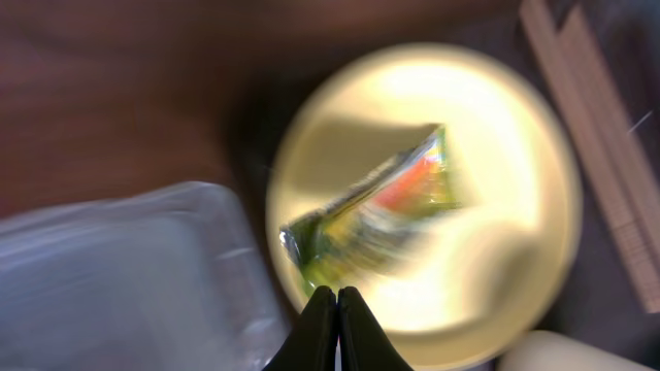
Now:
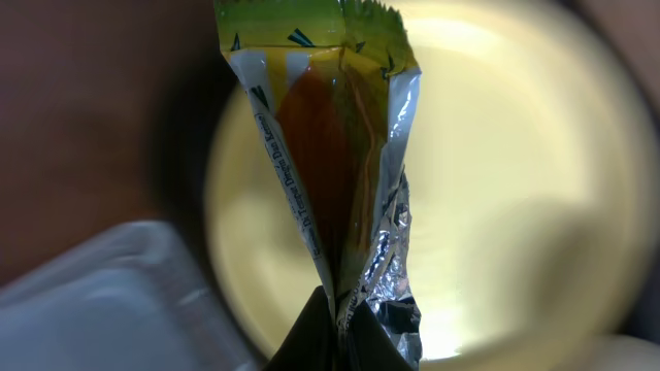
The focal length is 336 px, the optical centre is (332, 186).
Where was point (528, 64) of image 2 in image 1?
[516, 125]
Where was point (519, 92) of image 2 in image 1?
[506, 143]
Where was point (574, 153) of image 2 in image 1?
[535, 193]
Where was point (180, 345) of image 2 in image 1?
[213, 295]
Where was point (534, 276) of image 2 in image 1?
[496, 278]
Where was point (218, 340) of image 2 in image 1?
[247, 295]
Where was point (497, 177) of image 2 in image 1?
[482, 201]
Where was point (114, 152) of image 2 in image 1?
[189, 121]
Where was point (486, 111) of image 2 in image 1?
[482, 152]
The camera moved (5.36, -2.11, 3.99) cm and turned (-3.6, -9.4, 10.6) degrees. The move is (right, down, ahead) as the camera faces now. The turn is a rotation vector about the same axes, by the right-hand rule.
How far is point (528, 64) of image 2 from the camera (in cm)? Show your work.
Same point in image 1: (516, 125)
Lens distortion: small
Without the rotation = (516, 125) rotated by (3.6, 9.4, -10.6) degrees = (580, 52)
Parallax in x = 580 - 528 = 52 px
Pixels from centre = 580 - 332 = 248 px
Depth = (focal length * move right - pixels from centre * move ahead) / parallax = (336 * 5.36 - 248 * 3.99) / 52 = (1800.96 - 989.52) / 52 = 811.44 / 52 = 15.6 cm
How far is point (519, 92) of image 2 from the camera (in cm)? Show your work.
Same point in image 1: (506, 143)
Lens distortion: small
Without the rotation = (506, 143) rotated by (3.6, 9.4, -10.6) degrees = (571, 75)
Parallax in x = 571 - 519 = 52 px
Pixels from centre = 571 - 332 = 239 px
Depth = (focal length * move right - pixels from centre * move ahead) / parallax = (336 * 5.36 - 239 * 3.99) / 52 = (1800.96 - 953.61) / 52 = 847.35 / 52 = 16.3 cm
